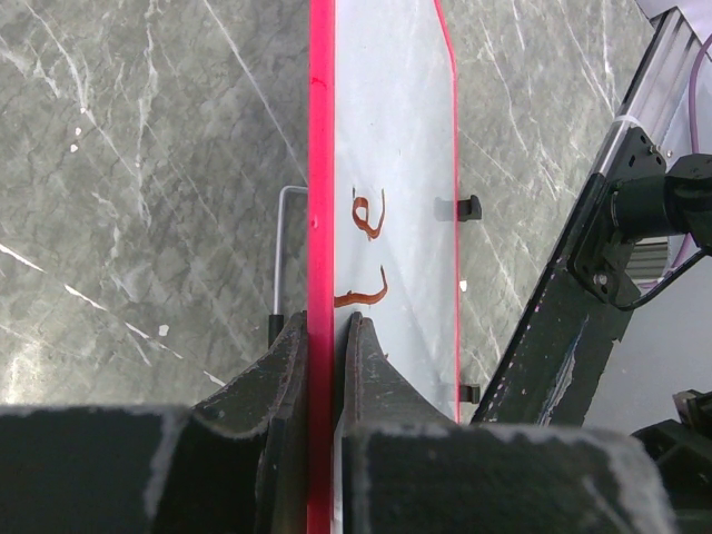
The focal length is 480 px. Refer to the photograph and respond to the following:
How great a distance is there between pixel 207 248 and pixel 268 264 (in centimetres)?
4.3

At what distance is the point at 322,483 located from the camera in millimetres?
112

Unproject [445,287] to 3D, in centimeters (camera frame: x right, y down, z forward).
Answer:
(5.9, 1.3, 31.7)

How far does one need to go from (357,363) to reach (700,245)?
1.465 ft

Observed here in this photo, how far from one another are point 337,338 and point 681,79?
0.666 meters

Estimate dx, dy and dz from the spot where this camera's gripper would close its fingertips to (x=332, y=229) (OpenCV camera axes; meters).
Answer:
(0.000, -0.028, -0.021)

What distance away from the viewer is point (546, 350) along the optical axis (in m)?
0.456

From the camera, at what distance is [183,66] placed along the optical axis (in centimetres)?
31.5

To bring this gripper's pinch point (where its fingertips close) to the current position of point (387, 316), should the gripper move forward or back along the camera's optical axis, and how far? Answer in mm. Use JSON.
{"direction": "forward", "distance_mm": 36}

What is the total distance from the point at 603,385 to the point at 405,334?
37.8cm

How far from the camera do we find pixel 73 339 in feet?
0.916

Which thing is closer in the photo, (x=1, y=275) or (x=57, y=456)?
(x=57, y=456)

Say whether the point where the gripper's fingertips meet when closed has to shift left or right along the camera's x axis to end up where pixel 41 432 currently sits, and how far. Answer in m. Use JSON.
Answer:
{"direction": "left", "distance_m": 0.016}

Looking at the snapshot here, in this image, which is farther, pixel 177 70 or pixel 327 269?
pixel 177 70

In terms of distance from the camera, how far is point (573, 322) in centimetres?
47.4

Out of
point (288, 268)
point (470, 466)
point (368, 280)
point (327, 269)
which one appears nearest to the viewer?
point (470, 466)

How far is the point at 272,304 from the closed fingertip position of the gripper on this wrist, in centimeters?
19.4

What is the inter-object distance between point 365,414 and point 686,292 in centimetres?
64.0

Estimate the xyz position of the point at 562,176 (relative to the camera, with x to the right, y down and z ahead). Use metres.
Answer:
(0.208, -0.092, 0.484)

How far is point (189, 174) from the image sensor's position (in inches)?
12.38

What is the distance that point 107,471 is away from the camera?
33mm

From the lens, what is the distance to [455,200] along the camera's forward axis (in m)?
0.384

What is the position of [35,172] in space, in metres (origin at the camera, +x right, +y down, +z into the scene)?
(-0.185, -0.054, 0.274)

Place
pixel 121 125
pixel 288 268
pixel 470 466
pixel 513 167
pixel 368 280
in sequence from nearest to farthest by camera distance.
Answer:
pixel 470 466 < pixel 368 280 < pixel 121 125 < pixel 288 268 < pixel 513 167

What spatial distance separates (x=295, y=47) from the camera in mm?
354

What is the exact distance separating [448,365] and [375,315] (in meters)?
0.163

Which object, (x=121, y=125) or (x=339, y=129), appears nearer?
(x=339, y=129)
